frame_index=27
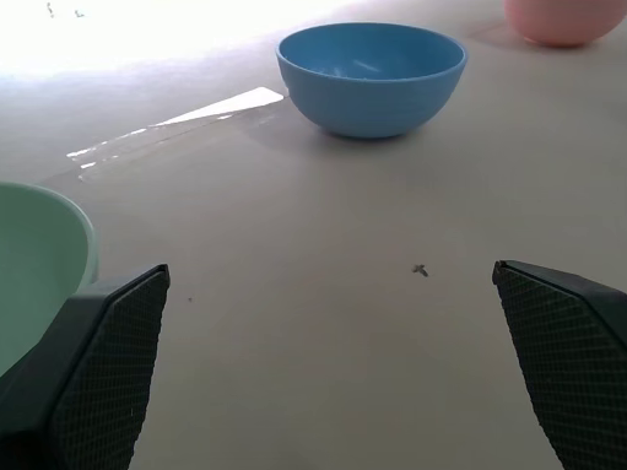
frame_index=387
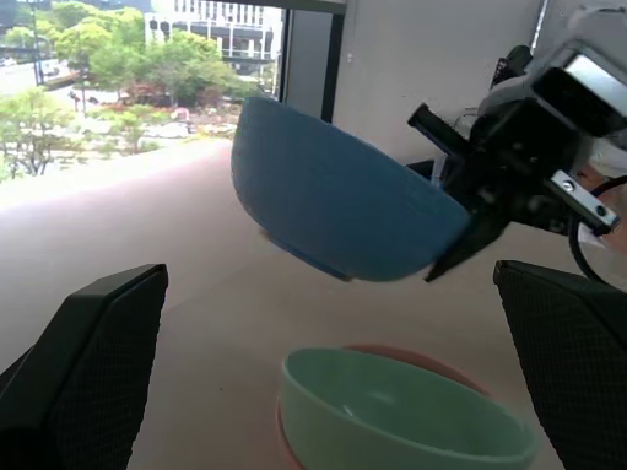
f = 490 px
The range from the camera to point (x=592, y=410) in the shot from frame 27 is 74 mm.
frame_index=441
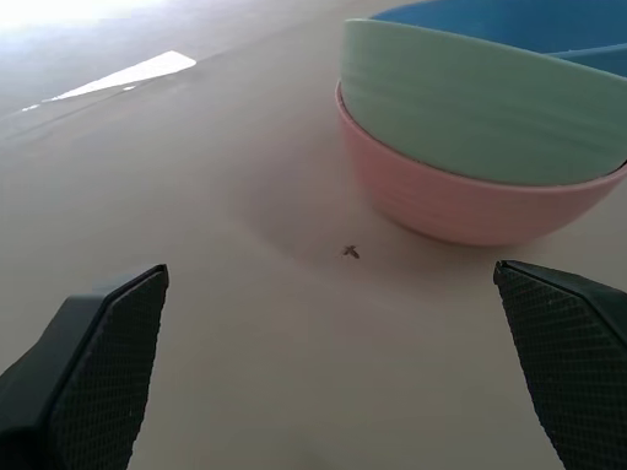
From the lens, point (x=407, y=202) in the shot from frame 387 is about 192 mm away.
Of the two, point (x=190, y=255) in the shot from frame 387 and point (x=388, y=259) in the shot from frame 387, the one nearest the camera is point (x=388, y=259) in the shot from frame 387.
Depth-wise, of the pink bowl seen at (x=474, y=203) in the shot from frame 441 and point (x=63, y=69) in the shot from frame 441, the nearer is the pink bowl seen at (x=474, y=203) in the shot from frame 441.
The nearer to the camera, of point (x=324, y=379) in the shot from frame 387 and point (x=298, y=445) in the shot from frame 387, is point (x=298, y=445) in the shot from frame 387.
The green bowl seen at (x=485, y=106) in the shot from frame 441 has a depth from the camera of 166 mm.
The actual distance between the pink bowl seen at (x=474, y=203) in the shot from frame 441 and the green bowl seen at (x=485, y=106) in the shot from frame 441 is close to 40 mm.
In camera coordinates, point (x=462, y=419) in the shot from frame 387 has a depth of 283 mm.
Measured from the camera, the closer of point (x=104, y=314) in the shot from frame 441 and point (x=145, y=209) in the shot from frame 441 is point (x=104, y=314) in the shot from frame 441.
